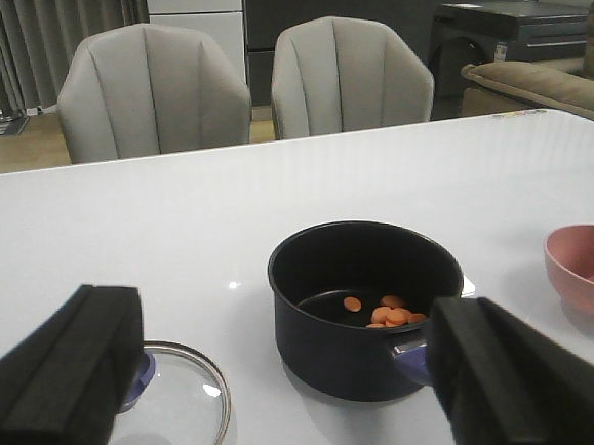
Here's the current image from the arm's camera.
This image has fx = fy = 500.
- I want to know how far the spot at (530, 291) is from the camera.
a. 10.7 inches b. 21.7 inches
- b
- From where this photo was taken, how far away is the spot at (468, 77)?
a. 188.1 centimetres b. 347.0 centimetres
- a
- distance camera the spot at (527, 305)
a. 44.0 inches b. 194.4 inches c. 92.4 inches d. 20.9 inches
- d
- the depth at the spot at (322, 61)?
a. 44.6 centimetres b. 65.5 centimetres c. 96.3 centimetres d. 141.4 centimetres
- d
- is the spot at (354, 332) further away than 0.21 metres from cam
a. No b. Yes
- b
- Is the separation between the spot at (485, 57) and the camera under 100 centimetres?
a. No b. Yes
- a
